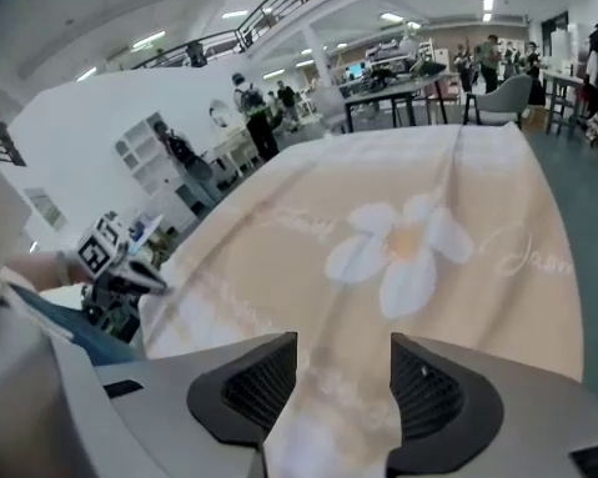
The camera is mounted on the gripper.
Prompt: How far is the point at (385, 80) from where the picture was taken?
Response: Looking through the camera, the point at (385, 80) is about 115.7 cm away.

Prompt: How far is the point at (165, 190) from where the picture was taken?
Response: Looking through the camera, the point at (165, 190) is about 299.8 cm away.

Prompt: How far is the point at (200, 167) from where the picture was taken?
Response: Looking through the camera, the point at (200, 167) is about 286.5 cm away.

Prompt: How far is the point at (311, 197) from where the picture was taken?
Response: Looking through the camera, the point at (311, 197) is about 34.7 cm away.

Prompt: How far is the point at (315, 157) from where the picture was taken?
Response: Looking through the camera, the point at (315, 157) is about 48.9 cm away.

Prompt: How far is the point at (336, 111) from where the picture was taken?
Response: Looking through the camera, the point at (336, 111) is about 248.0 cm away.

